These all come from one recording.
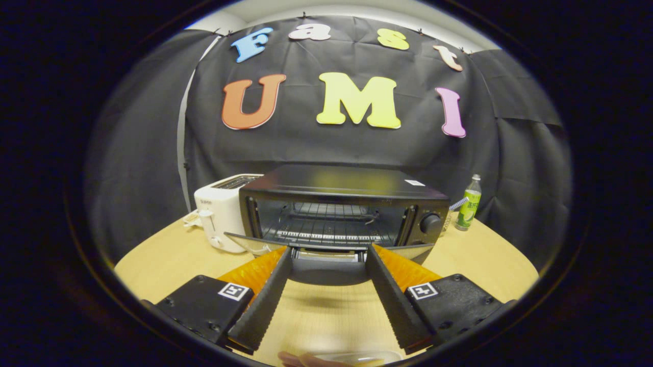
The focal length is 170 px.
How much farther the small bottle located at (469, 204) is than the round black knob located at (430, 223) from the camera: 16.2 centimeters.
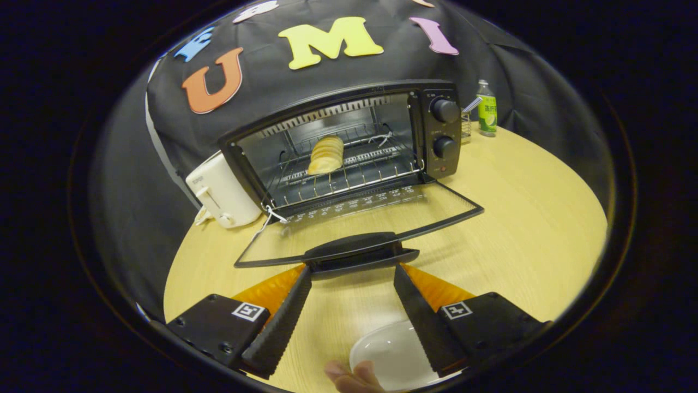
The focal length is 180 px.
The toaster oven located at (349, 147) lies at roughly 37.1 centimeters from the camera.
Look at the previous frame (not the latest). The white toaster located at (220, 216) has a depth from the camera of 25.7 centimeters.
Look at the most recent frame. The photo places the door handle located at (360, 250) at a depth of 13.5 centimeters.
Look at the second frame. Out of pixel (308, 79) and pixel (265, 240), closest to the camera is pixel (265, 240).
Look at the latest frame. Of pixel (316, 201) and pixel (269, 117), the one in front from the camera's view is pixel (269, 117).
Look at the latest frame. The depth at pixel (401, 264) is 13.8 centimeters.
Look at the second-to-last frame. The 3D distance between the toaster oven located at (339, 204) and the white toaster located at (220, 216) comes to 22.2 centimeters.
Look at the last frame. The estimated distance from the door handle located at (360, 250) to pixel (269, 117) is 18.2 centimeters.
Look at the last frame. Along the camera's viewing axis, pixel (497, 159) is 29.2 centimeters out.
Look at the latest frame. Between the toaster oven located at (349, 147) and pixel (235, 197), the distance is 25.7 centimeters.
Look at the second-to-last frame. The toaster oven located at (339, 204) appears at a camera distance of 20.8 centimeters.
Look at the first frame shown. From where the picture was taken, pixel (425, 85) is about 56.5 centimeters away.
